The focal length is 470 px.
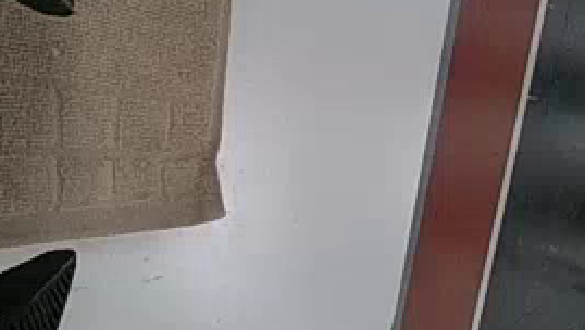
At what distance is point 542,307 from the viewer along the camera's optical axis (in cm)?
388.9

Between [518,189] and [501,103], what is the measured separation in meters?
0.709

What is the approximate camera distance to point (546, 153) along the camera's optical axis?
3211 millimetres

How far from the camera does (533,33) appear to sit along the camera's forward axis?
264.6 centimetres

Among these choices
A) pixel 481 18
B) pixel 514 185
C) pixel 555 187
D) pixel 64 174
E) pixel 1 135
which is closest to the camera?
pixel 1 135

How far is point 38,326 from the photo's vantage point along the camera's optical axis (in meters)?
0.158

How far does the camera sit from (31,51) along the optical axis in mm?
194

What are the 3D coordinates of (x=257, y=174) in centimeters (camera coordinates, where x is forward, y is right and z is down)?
(31.0, -2.3, 0.6)

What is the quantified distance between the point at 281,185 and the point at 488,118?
7.882 feet

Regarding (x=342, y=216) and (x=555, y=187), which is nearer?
(x=342, y=216)

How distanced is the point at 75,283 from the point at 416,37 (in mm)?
317

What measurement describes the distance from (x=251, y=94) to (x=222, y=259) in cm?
10.8

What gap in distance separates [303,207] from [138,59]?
0.170 m

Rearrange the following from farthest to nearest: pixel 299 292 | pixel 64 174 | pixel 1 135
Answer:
pixel 299 292 > pixel 64 174 > pixel 1 135

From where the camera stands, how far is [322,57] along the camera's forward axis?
0.326 m

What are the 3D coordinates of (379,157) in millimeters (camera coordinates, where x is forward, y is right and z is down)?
(404, 72, -7)

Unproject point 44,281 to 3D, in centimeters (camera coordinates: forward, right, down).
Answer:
(16.7, -8.9, 4.2)

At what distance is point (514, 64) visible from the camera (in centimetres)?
256.0

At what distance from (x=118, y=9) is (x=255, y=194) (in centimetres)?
14.7

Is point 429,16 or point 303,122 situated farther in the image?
point 429,16

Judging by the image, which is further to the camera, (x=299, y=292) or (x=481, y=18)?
(x=481, y=18)

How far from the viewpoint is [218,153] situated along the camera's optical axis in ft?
0.930

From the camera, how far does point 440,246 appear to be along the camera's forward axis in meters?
2.464
